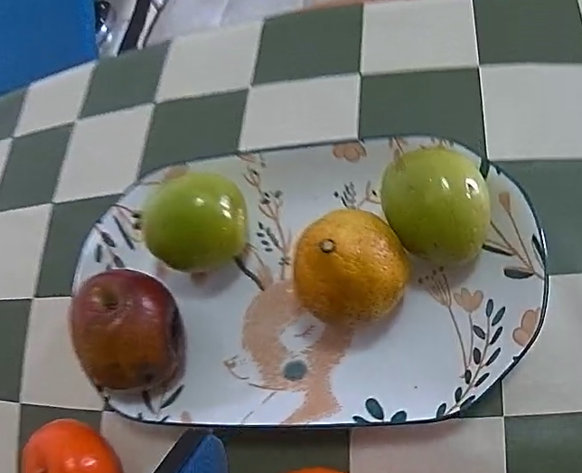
Can you tell how much farther the camera is from the spot at pixel (196, 71) than from the spot at pixel (22, 437)?

7.6 cm more distance.

distance camera the spot at pixel (319, 192)

I'd estimate 32.8 cm.

Report the depth value at the spot at pixel (87, 406).

Roughly 33.4 cm.

Give me the depth of the spot at pixel (2, 36).

I'd estimate 90.4 cm.

In the actual world, the spot at pixel (196, 71) is how far from the spot at pixel (319, 192)?

Estimated: 16.4 cm.

If you measured from the camera, would the spot at pixel (33, 390) or the spot at pixel (504, 463) be closer?

The spot at pixel (504, 463) is in front.

What is the direct line distance between the spot at pixel (22, 437) and the spot at pixel (2, 36)?

They're about 84.0 cm apart.

